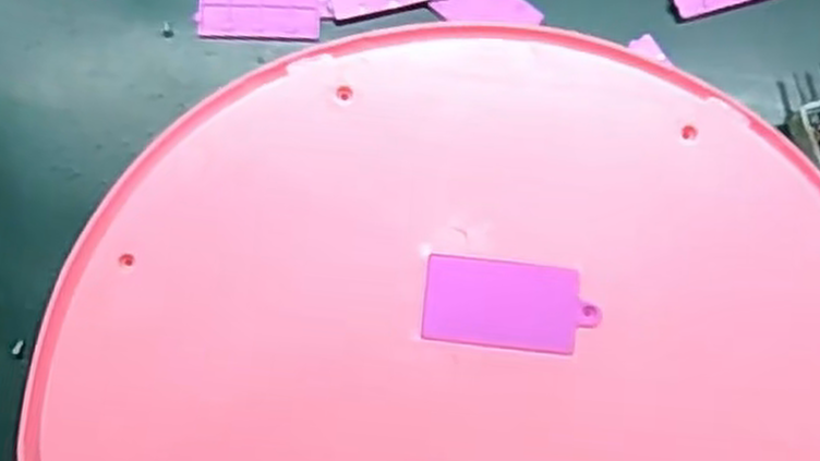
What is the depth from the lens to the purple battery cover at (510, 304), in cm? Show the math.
Edges: (423, 296), (600, 316)
Actual size parallel to the image plane ≈ 7.0 cm
Size in the image = √((600 − 423)² + (316 − 296)²) = 178 px
Focal length ≈ 870 px
Depth = focal length × actual size ÷ size in the image = 870 × 7.0 ÷ 178 = 34.2 cm
